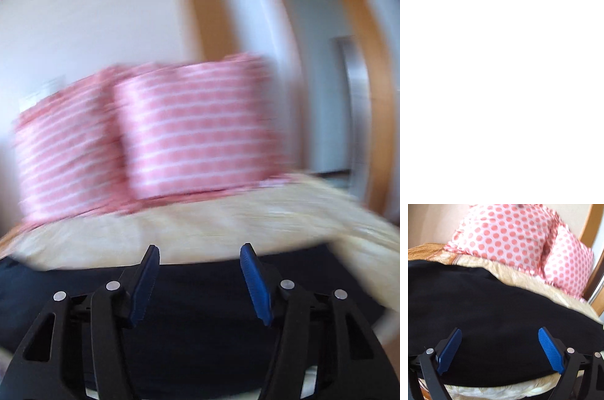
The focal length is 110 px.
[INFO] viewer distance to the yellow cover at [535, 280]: 47 centimetres
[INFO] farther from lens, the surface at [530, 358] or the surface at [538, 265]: The surface at [538, 265]
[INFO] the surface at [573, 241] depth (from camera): 47 centimetres
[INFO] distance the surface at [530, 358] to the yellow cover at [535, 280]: 40 centimetres
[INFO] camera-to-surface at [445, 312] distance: 13 centimetres
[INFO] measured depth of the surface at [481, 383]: 9 centimetres
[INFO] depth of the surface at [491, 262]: 44 centimetres
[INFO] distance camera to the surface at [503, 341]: 14 centimetres
